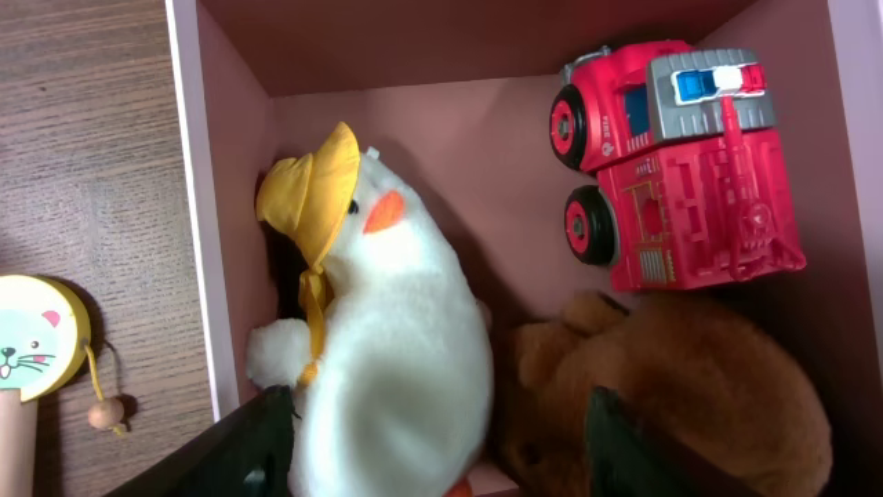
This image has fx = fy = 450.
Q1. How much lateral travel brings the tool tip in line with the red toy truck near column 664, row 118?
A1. 71 mm right.

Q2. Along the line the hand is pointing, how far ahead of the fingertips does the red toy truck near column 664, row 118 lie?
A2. 75 mm.

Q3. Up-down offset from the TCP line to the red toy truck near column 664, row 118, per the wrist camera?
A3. 47 mm up.

